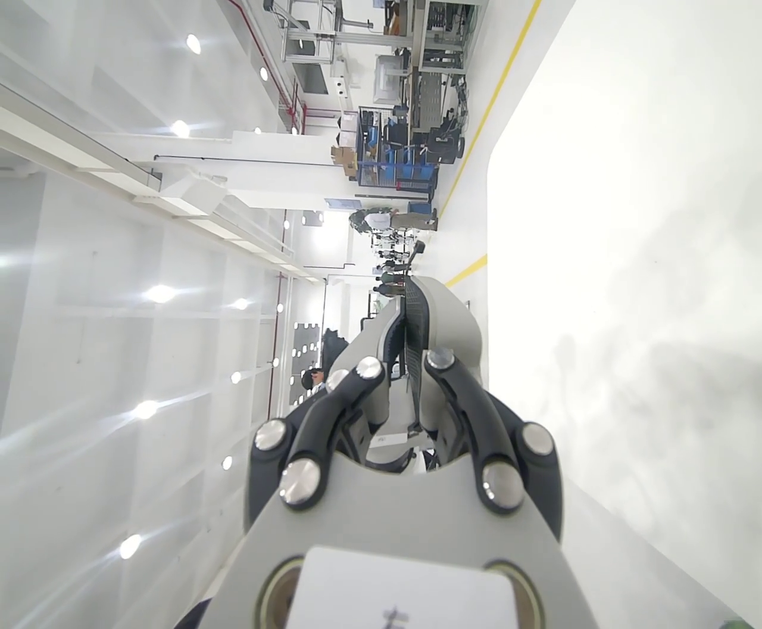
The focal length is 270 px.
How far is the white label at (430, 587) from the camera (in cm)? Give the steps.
Real span ~ 3.5 cm
Endpoints: (297, 587), (511, 587)
Span in the image = 511 - 297 = 214 px
Depth = focal length * real span / span in the image = 270 * 3.5 / 214 = 4.4 cm
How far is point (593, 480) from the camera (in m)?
0.276
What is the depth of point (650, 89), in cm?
23.4
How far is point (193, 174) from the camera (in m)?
4.879
